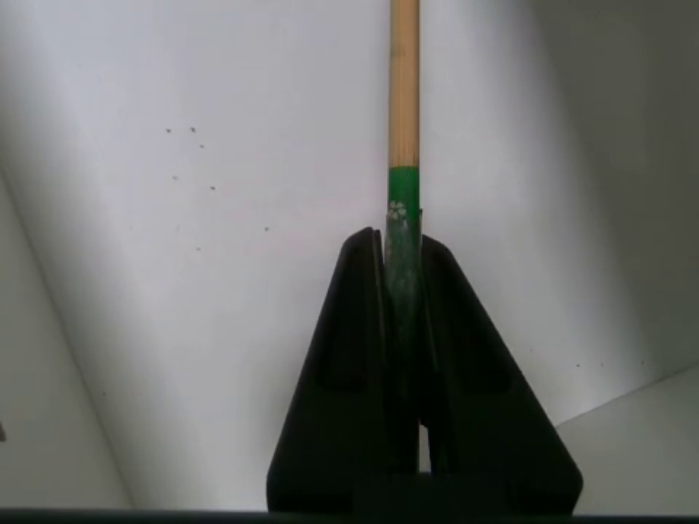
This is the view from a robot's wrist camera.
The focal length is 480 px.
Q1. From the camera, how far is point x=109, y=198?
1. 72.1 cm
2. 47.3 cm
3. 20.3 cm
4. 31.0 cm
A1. 3

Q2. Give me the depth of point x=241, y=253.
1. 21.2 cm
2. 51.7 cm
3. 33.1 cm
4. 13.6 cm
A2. 1

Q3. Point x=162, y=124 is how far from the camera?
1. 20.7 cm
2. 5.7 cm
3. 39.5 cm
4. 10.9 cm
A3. 1

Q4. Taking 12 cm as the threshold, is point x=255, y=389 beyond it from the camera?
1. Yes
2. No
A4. 1

